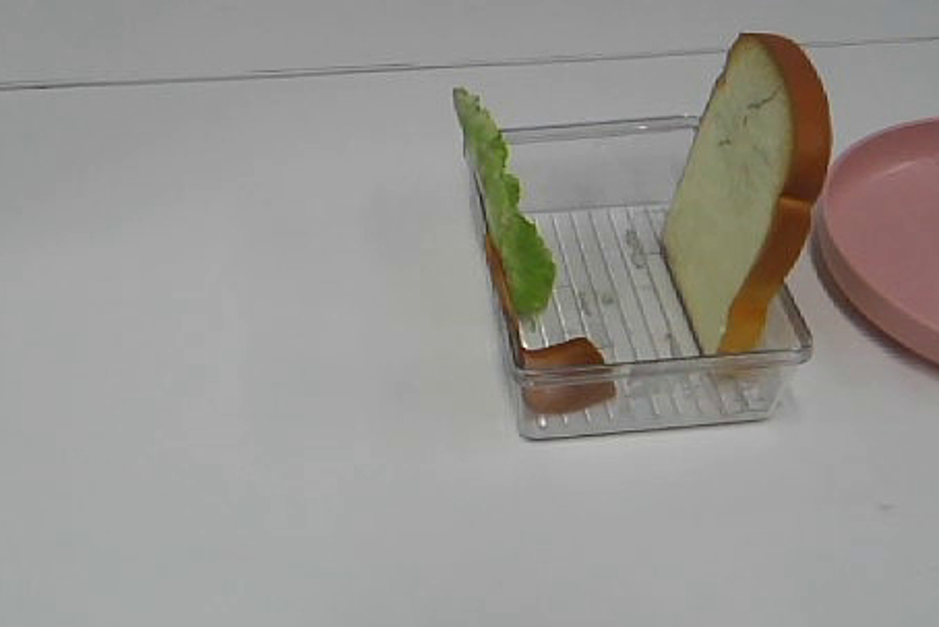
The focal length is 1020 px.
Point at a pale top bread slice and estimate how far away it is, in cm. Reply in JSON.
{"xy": [758, 160], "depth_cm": 44.7}
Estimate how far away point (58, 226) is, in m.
0.58
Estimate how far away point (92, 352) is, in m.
0.52
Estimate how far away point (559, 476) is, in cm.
46.3
